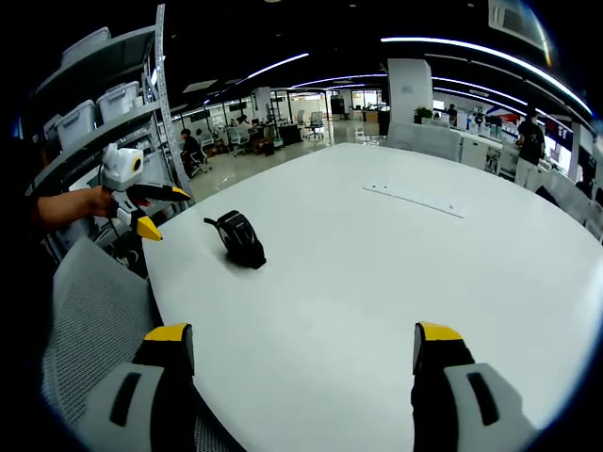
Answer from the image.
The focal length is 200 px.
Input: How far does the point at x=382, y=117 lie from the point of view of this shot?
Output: Close to 451.8 cm.
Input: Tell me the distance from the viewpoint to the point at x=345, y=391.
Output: Roughly 15.8 cm.
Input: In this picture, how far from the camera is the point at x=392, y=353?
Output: Roughly 18.4 cm.
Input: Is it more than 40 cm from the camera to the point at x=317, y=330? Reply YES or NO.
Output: NO
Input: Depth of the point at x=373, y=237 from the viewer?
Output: Estimated at 36.1 cm.
